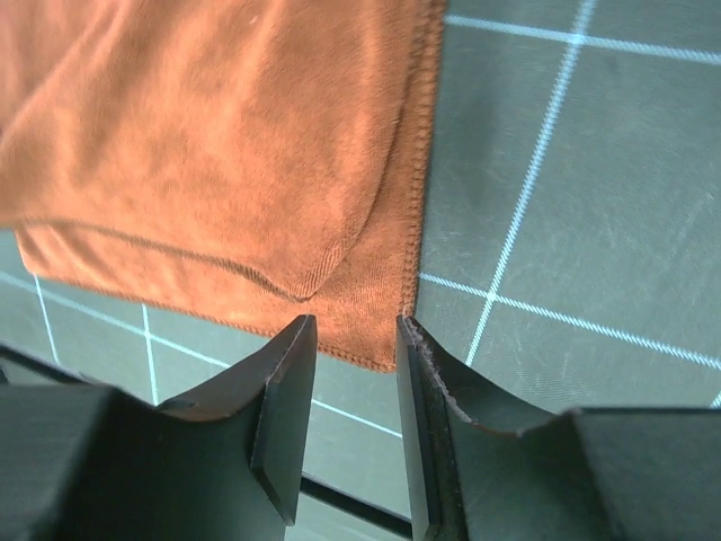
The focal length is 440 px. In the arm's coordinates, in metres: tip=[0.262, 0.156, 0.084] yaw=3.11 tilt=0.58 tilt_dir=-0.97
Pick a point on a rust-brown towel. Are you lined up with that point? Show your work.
Rust-brown towel: at (214, 158)
Going straight down, the gripper lands at: (410, 251)
Error right in the picture: about -0.106 m
Error up in the picture: about 0.037 m
Picture right, in the arm's axes = (cos(yaw), sin(yaw)) = (cos(3.11), sin(3.11)) = (-1.000, 0.032)
Picture up, in the arm's axes = (-sin(yaw), cos(yaw)) = (-0.032, -1.000)
Move = error right * picture right + error up * picture up = -0.106 * (-1.000, 0.032) + 0.037 * (-0.032, -1.000) = (0.105, -0.040) m
Goal = tip + move = (0.262, 0.156) + (0.105, -0.040) = (0.367, 0.116) m
Distance to move = sqrt(0.105^2 + (-0.040)^2) = 0.112 m
Lined up (within 0.02 m)? 0.112 >= 0.02, so no
